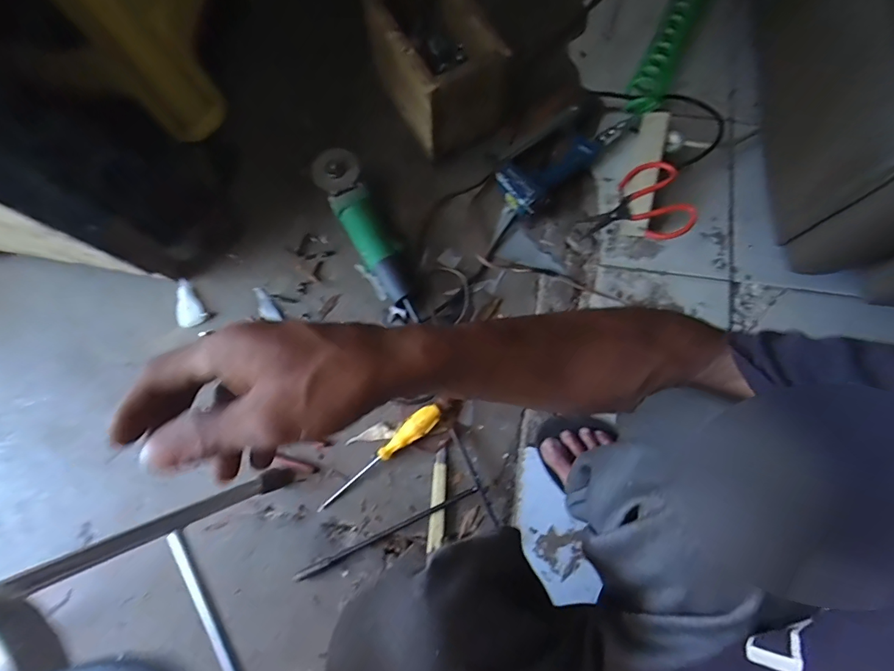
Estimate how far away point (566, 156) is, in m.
0.707
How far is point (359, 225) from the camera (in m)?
0.656
